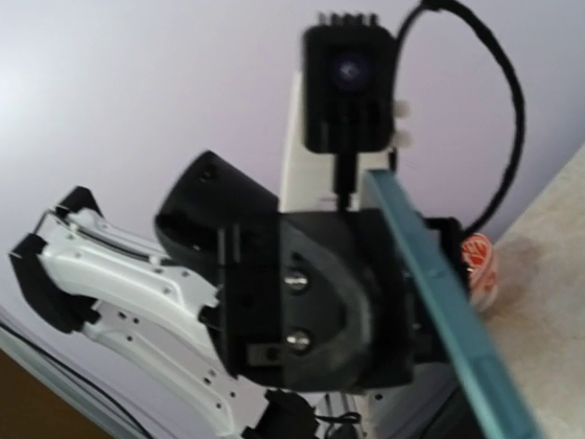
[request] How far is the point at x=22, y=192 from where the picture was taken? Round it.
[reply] About 71 centimetres
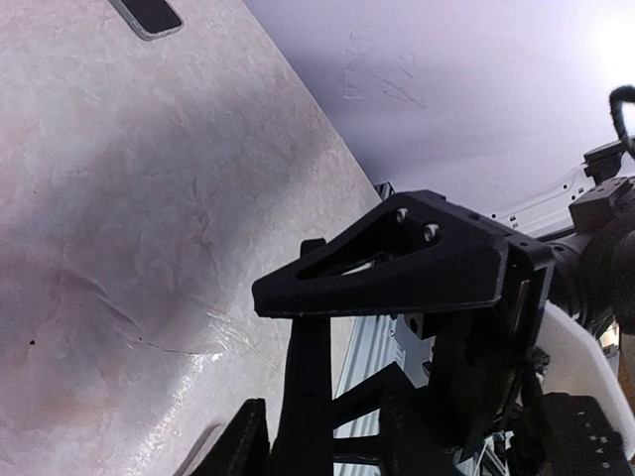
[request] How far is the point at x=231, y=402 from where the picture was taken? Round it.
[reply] About 24 centimetres
